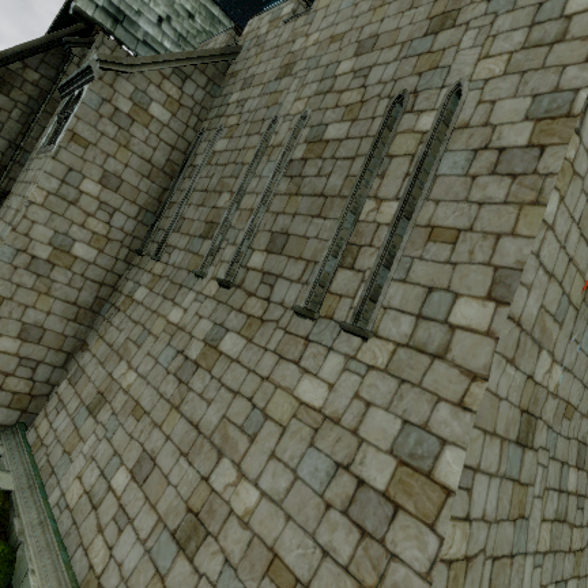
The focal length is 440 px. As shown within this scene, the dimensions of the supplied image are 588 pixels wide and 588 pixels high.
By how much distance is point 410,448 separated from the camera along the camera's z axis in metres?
4.17

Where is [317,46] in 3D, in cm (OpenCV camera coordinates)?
(50, -510, 870)

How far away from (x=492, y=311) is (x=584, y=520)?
14.8 feet

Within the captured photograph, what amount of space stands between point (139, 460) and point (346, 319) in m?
3.79

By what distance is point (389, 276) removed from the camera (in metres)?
5.25

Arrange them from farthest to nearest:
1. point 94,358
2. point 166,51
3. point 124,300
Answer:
1. point 166,51
2. point 124,300
3. point 94,358

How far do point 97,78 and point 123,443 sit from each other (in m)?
7.95

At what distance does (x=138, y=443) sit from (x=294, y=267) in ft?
11.8

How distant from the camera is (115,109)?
401 inches

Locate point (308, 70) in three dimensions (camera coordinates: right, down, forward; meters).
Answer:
(0.30, -4.55, 8.59)

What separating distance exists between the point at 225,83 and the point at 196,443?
938 centimetres

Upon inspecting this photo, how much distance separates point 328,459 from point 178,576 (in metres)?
2.22

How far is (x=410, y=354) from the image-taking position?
4.70 metres

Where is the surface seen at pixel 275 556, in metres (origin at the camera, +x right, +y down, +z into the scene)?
(-0.17, 2.59, 4.48)

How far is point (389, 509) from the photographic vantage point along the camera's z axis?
4.01 meters

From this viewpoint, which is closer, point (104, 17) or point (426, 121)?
point (426, 121)

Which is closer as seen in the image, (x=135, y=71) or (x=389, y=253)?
(x=389, y=253)

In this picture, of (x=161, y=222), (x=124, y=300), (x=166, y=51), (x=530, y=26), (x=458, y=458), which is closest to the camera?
(x=458, y=458)

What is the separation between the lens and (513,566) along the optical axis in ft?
15.1

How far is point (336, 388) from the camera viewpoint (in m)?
5.07

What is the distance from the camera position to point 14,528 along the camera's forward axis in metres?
7.00

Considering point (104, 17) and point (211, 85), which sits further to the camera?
point (104, 17)

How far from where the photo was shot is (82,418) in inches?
328
